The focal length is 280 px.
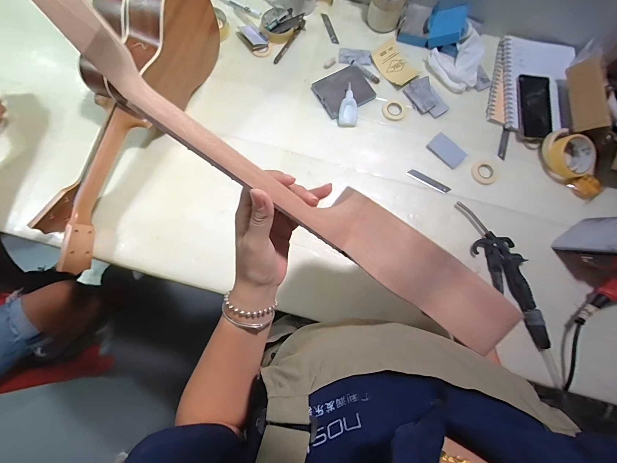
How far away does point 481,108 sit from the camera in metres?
0.622

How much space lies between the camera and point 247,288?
268 millimetres

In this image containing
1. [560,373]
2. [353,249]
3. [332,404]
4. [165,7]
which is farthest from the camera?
[560,373]

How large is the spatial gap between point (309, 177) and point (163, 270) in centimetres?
35.7

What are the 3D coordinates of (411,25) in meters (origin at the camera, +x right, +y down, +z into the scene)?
(0.244, -0.486, 0.660)

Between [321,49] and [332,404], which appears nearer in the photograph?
[332,404]

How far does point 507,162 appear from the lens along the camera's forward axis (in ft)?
1.908

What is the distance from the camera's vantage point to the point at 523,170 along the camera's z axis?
579mm

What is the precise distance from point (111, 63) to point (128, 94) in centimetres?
1.7

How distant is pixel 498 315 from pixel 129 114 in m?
0.669

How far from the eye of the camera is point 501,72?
622mm

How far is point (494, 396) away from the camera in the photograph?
23.0cm

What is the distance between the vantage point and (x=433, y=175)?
60.5cm

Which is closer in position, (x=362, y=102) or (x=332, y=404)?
(x=332, y=404)

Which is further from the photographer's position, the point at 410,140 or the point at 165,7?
the point at 410,140

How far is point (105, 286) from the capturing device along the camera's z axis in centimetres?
122.9

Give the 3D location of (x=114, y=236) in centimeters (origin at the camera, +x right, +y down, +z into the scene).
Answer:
(-39.1, 1.0, 56.4)

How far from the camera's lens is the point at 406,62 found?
0.666 metres

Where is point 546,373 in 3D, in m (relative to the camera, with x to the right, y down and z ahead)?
(0.445, 0.264, 0.521)

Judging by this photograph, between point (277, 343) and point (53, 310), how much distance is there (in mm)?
652

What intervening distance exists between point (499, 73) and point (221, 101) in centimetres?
63.2

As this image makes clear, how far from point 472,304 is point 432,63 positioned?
0.592m

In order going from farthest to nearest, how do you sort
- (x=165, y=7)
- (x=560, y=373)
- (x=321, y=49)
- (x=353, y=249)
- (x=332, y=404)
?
(x=321, y=49) → (x=560, y=373) → (x=165, y=7) → (x=353, y=249) → (x=332, y=404)
